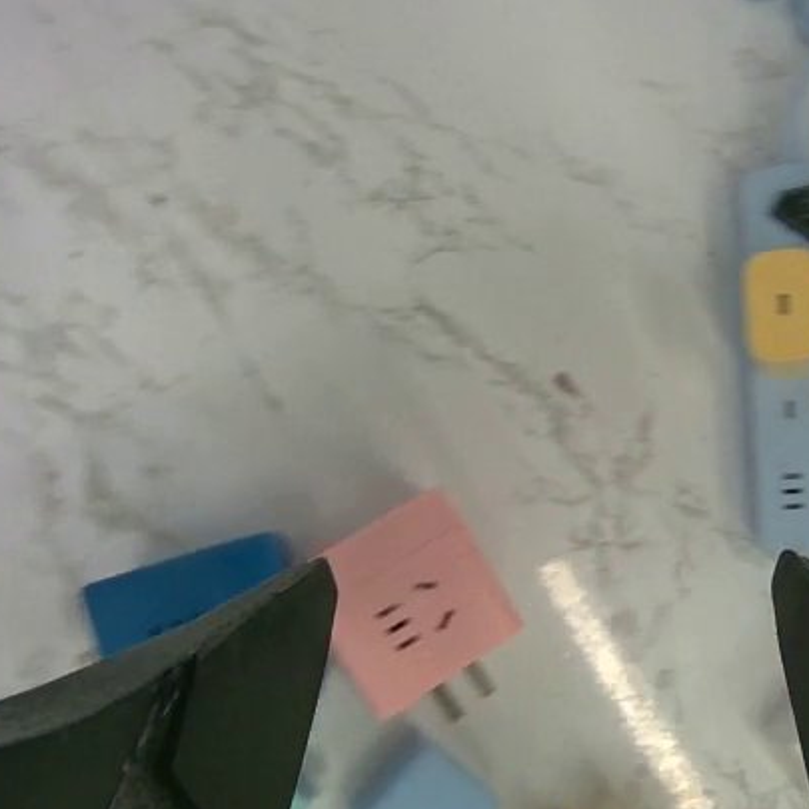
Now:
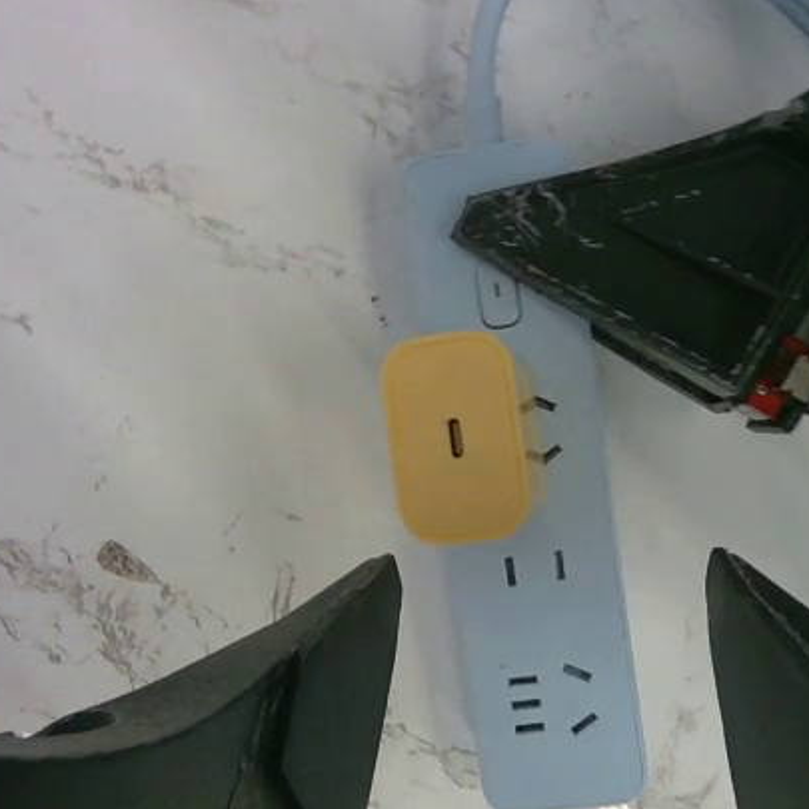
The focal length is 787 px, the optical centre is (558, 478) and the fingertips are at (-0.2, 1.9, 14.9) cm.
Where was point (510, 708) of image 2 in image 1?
[781, 493]
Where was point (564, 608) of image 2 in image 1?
out of view
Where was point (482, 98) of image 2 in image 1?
[789, 137]
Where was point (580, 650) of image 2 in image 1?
out of view
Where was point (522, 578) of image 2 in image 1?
[799, 412]
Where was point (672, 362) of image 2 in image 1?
out of view
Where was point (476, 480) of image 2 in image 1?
[793, 328]
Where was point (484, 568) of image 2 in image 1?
[771, 406]
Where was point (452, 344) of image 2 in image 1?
[787, 255]
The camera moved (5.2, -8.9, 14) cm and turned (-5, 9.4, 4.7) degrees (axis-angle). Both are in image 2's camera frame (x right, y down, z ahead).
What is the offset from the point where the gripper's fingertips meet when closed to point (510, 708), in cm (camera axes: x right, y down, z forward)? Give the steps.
In image 1: (781, 493)
Lens distortion: small
Without the rotation = (781, 493) rotated by (5, -9.4, -4.7) degrees = (645, 412)
Shift in y = 412 − 708 = -296 px
Pixels from centre = 412 − 478 = -66 px
Depth = (focal length × move down − pixels from centre × move ahead) / shift = (787 × (-8.9) − (-66) × 14) / (-296) = (-7004.3 − (-924)) / (-296) = -6080.3 / (-296) = 20.5 cm
Right of the camera = (x − centre x) × depth / focal length = (510 − 558) × 20.5 / 787 = -1.3 cm
Down from the camera = (y − centre y) × depth / focal length = (708 − 478) × 20.5 / 787 = 6.0 cm
Offset = (right, down, depth) − fingertips = (-1.3, 6.0, 20.5) − (-0.2, 1.9, 14.9) = (-1.1, 4.1, 5.6) cm
Between the fingers? no
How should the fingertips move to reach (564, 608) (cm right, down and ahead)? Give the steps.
In image 1: out of view, so can't triangulate
Estimated depth ≈ 20.2 cm
Right of the camera = (x − centre x) × depth / focal length = (564 − 558) × 20.2 / 787 = 0.2 cm
Down from the camera = (y − centre y) × depth / focal length = (608 − 478) × 20.2 / 787 = 3.3 cm
Offset = (right, down, depth) − fingertips = (0.2, 3.3, 20.2) − (-0.2, 1.9, 14.9) = (0.4, 1.4, 5.3) cm
Between the fingers? no
